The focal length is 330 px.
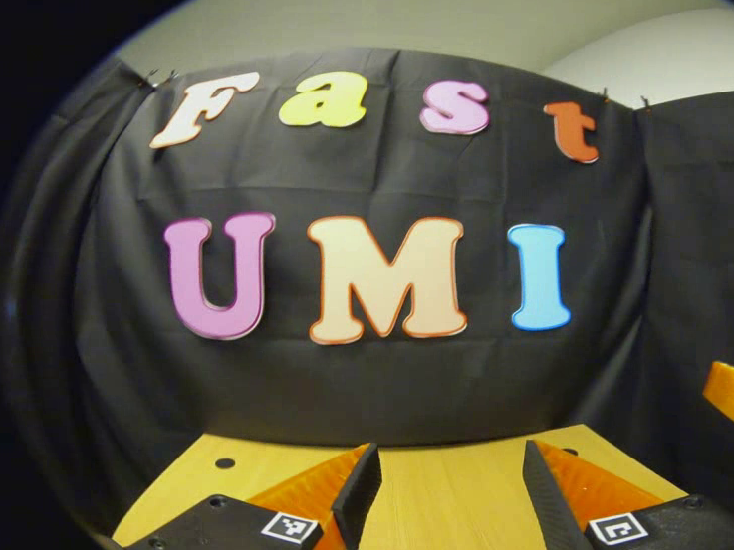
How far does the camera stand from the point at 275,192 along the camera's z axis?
631 mm

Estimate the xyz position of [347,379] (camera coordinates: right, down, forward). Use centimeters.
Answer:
(-4.9, 24.0, 62.7)

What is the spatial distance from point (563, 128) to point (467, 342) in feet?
2.276

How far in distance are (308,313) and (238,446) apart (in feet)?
1.380

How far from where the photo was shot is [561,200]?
2.167 feet

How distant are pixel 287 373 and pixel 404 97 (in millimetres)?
740

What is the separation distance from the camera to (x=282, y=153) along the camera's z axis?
63.8 cm

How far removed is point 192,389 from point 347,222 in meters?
0.529

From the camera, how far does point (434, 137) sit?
0.649 meters

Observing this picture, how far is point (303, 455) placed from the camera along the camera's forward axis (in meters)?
0.600

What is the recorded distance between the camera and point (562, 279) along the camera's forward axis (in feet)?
2.087

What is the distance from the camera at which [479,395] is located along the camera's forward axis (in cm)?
63.1

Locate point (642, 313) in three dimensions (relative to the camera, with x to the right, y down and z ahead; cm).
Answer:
(72.0, 9.9, 60.4)

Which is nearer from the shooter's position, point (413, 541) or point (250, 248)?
point (413, 541)

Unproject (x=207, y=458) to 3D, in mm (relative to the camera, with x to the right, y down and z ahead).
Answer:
(-410, 442, 556)

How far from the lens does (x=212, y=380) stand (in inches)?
23.90

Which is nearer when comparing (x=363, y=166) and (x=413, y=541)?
(x=413, y=541)

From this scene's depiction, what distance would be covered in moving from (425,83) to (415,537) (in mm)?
1049

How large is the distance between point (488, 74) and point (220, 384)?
3.511 feet

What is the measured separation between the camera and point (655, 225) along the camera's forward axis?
24.10 inches
